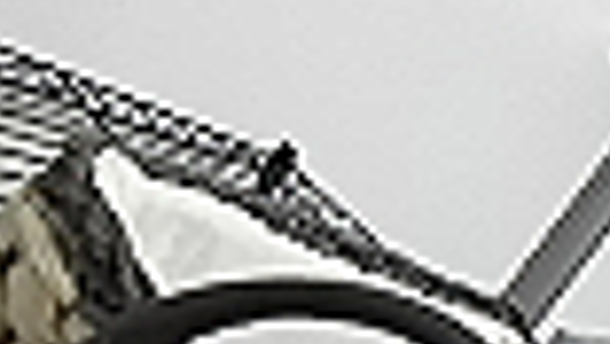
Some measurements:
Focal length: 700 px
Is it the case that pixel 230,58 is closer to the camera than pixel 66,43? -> no
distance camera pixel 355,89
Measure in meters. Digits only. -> 1.006
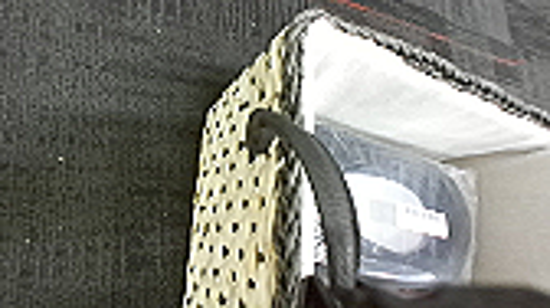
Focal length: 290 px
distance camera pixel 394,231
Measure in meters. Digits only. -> 0.326
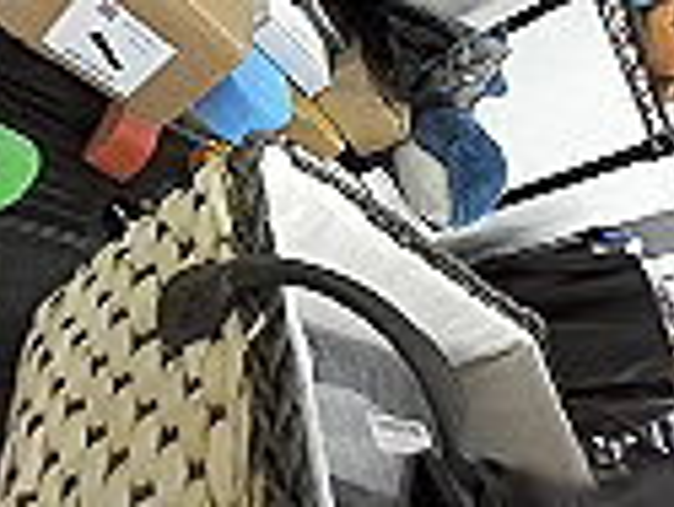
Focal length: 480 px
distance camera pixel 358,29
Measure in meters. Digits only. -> 0.667
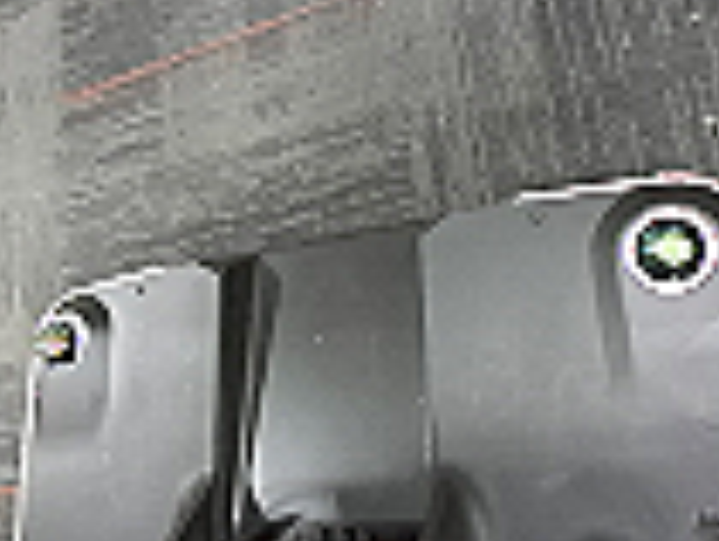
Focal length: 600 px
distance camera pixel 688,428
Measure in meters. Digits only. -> 0.352
